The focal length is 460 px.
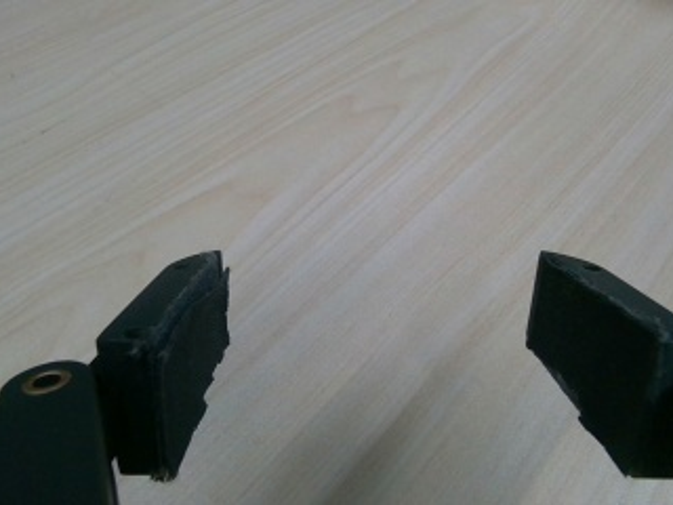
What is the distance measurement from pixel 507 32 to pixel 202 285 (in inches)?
9.71

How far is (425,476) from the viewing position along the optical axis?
0.432ft

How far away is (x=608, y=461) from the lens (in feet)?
0.437

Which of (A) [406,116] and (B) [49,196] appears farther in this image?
(A) [406,116]

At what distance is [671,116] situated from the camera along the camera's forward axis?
0.217 metres

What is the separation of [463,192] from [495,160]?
0.082 feet

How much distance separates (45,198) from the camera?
191 millimetres

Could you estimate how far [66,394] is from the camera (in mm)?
63

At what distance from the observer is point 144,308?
2.97 inches

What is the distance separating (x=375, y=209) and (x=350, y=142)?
1.59 inches

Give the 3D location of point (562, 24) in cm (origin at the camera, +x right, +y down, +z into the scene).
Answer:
(13.1, -13.2, 26.2)

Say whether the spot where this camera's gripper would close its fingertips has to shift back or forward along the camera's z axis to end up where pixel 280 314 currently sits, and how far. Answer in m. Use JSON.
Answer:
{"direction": "forward", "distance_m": 0.047}

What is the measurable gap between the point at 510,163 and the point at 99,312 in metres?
0.176

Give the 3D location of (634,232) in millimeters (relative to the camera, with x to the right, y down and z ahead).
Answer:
(118, -8, 179)

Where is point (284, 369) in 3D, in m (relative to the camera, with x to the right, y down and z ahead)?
(-0.017, 0.038, 0.150)

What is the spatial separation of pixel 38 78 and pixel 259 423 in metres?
0.214

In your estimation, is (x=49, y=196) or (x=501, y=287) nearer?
(x=501, y=287)

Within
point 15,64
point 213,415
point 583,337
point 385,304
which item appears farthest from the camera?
point 15,64

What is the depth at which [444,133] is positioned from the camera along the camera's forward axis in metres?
0.211

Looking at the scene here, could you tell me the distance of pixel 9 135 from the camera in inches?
8.33

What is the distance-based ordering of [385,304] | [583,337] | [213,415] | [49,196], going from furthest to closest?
[49,196] > [385,304] > [213,415] > [583,337]

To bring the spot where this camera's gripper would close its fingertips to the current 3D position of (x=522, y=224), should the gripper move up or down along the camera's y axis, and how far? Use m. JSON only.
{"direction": "up", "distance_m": 0.019}

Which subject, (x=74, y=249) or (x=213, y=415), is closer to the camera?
(x=213, y=415)

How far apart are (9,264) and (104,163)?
2.24 inches

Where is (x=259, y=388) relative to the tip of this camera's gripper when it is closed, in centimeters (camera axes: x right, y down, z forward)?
(-3.5, 3.6, 3.3)

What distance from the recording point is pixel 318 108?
0.221m

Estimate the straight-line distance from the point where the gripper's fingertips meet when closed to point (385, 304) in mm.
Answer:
51
